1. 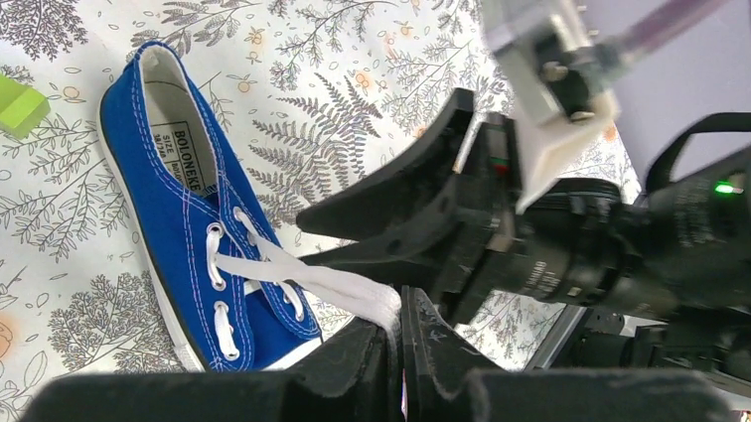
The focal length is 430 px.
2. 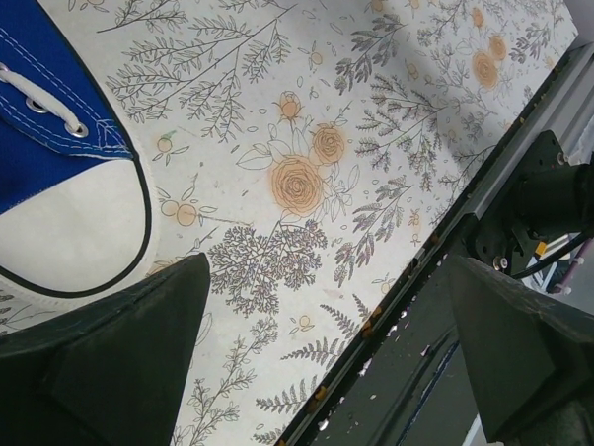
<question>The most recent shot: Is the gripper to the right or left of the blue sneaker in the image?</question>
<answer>Right</answer>
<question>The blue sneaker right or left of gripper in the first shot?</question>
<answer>Left</answer>
